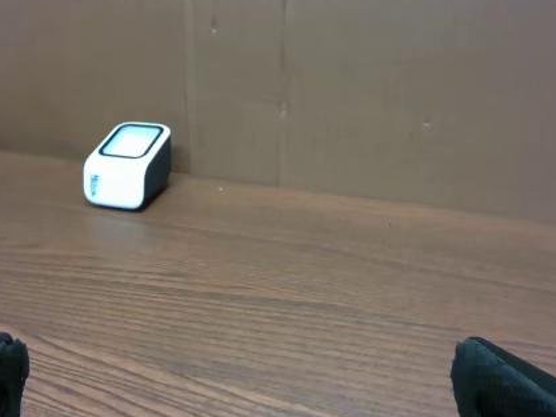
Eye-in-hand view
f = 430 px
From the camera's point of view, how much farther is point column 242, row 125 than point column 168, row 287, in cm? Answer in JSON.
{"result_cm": 21.5}
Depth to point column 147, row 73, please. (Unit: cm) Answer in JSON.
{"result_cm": 64.7}
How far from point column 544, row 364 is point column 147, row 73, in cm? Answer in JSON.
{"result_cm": 60.1}
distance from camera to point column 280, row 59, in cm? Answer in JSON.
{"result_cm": 58.4}
